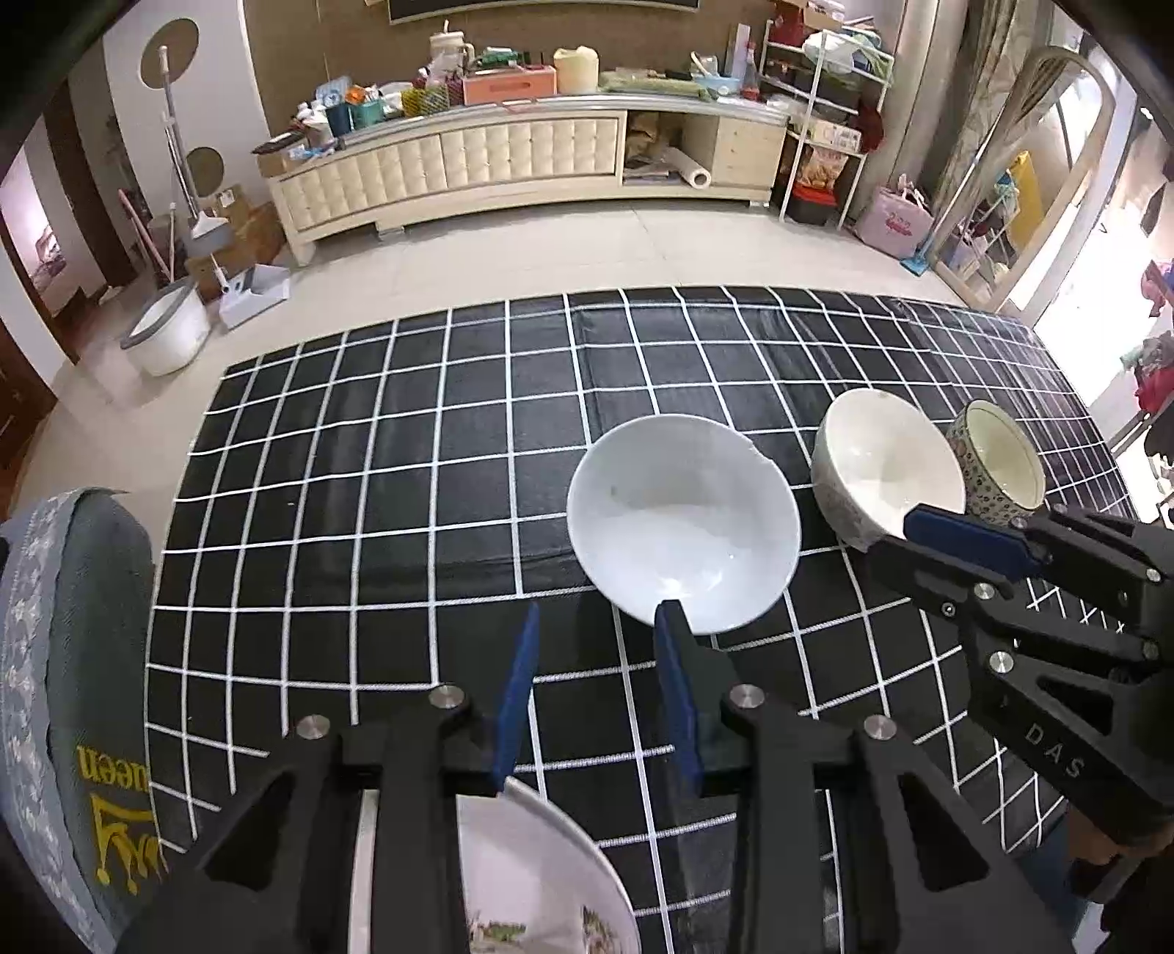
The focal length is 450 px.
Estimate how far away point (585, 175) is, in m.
1.173
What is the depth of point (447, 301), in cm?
101.1
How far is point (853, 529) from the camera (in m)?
0.218
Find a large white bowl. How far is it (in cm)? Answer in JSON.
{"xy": [679, 508], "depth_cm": 24.9}
